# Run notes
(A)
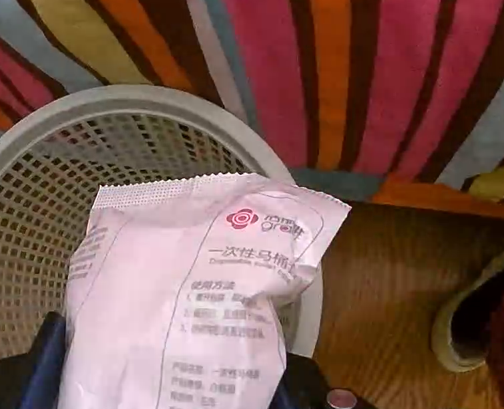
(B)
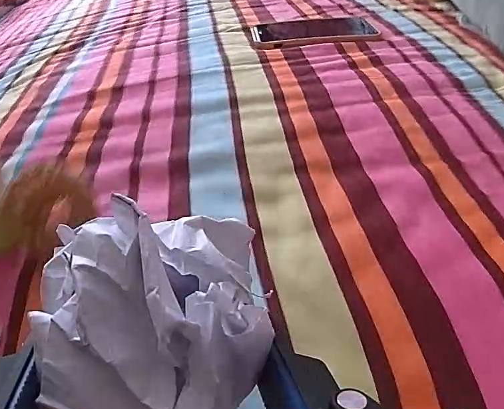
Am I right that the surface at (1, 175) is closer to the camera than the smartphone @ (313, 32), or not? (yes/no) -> yes
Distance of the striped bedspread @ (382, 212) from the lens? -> around 22.4 cm
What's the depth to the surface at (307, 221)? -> around 22.3 cm
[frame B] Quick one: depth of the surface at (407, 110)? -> around 30.2 cm
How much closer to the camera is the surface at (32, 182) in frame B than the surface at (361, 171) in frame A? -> 3.9 cm
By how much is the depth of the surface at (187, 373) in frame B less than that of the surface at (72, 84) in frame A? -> 11.5 cm
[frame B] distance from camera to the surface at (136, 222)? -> around 9.5 cm
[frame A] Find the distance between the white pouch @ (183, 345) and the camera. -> around 8.0 cm
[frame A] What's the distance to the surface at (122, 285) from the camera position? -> around 9.0 cm
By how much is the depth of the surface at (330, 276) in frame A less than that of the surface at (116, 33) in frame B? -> 11.0 cm
